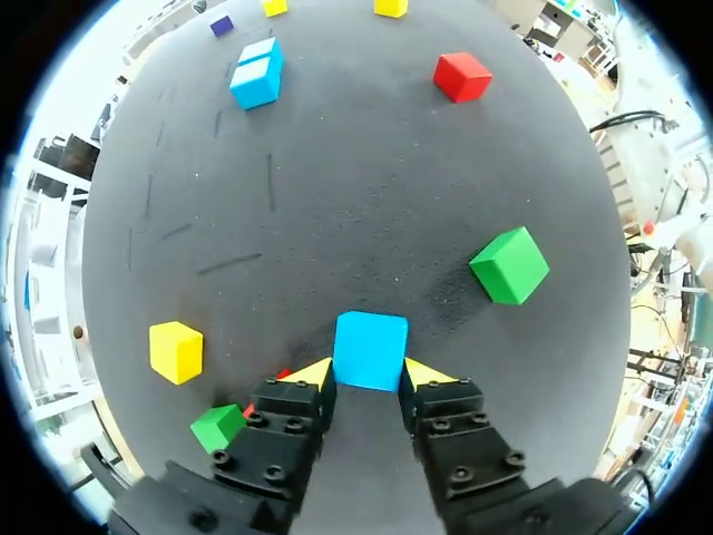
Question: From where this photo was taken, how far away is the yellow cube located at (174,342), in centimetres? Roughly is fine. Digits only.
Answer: 10

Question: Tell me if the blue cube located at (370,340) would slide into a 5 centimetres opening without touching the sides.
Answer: Yes

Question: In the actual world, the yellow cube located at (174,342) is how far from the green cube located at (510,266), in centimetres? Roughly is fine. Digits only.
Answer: 19

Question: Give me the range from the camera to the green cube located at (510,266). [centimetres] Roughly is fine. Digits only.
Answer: 10

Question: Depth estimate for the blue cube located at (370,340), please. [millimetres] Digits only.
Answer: 99

